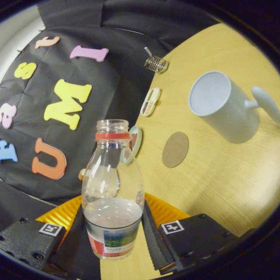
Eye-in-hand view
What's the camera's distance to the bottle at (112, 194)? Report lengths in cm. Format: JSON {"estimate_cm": 8.9}
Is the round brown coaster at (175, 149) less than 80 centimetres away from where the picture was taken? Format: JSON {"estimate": true}
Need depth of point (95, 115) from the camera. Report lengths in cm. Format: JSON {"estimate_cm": 74.3}
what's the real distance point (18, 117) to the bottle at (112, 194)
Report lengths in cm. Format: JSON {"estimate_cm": 106.7}
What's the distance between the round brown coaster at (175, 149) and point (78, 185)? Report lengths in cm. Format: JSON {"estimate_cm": 79.5}
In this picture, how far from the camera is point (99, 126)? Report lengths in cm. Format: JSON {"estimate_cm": 10.1}
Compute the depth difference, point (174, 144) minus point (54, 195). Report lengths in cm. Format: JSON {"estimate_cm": -42.6}
